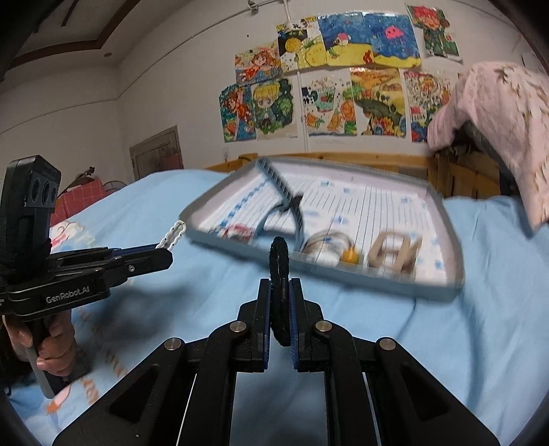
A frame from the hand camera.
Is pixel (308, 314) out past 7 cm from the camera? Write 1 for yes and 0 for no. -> 1
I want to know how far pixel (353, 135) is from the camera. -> 92.4 cm.
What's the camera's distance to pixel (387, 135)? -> 84.6 cm.
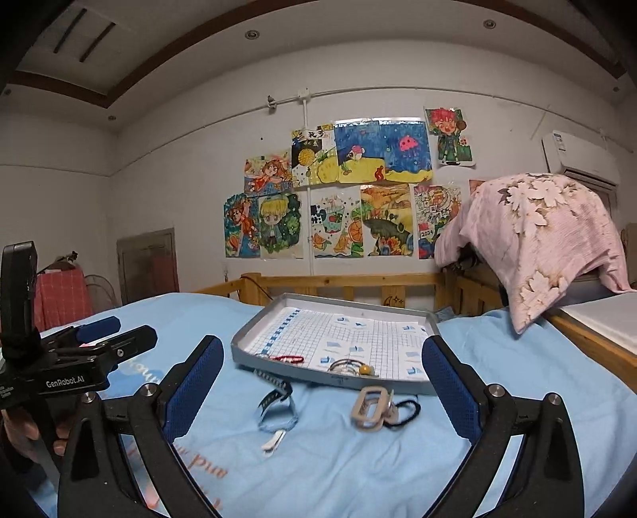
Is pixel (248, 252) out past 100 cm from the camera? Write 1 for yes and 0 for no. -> 1
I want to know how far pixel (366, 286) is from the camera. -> 118.5 cm.
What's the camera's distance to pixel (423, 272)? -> 116.3 cm.
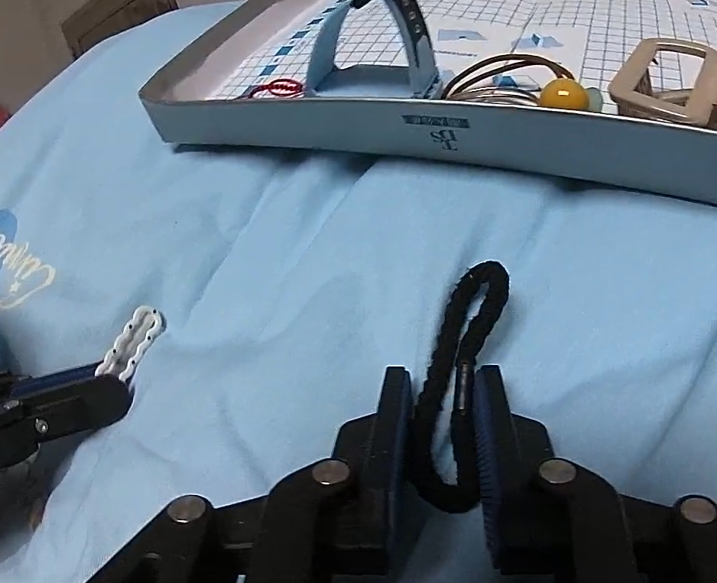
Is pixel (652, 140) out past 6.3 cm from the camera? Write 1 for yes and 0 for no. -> 1
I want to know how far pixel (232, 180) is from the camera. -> 22.1 cm.
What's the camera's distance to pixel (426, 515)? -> 10.1 cm.
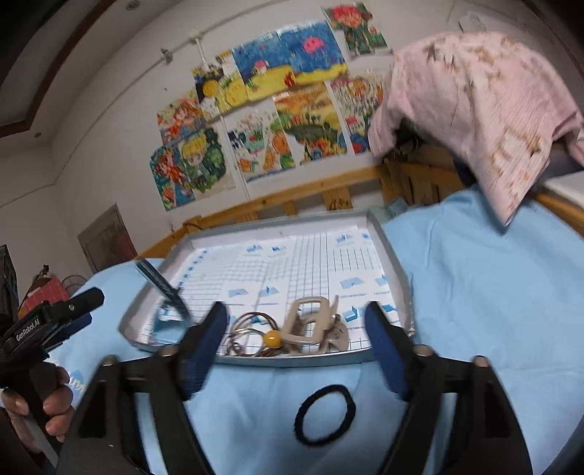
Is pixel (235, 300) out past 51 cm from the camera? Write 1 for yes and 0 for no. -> 0
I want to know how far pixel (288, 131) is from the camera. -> 94.2 cm.
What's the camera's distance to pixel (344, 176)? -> 95.6 cm.
